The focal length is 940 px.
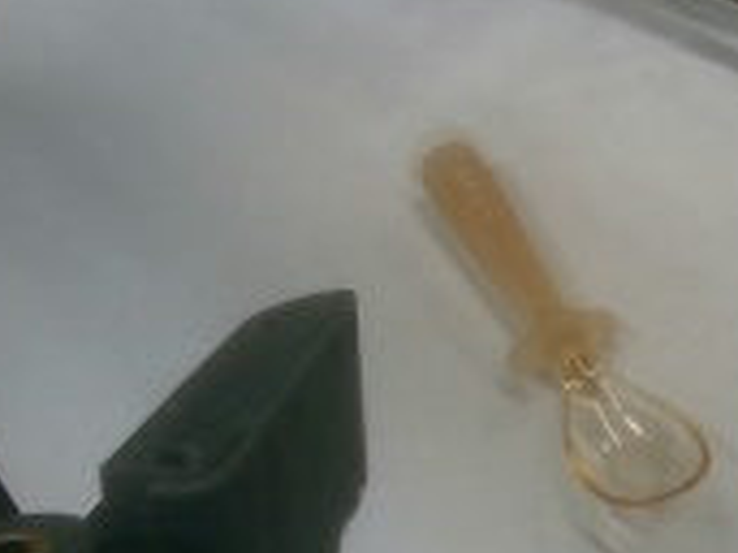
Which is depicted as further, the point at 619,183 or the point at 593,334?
the point at 619,183

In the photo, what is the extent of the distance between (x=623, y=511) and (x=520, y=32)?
17.4 cm

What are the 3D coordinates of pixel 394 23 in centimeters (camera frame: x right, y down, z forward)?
(1.0, -8.8, 33.2)

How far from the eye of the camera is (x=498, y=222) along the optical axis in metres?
0.247

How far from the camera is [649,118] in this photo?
26.4 cm

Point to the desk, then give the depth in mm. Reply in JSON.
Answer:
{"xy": [101, 131], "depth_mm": 345}

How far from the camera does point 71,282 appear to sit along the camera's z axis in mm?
300

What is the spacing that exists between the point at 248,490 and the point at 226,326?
0.197 m

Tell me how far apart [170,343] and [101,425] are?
0.089ft

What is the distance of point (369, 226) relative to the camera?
10.78 inches

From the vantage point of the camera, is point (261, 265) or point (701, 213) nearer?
point (701, 213)

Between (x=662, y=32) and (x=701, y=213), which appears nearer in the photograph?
(x=701, y=213)

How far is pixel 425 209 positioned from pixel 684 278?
0.079 meters

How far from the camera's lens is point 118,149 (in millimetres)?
335

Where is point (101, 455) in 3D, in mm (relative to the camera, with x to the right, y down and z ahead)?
(-65, 45, 255)

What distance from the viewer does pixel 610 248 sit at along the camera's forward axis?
240mm

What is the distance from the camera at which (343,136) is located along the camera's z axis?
303 mm

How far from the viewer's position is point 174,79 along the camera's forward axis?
35.0 cm
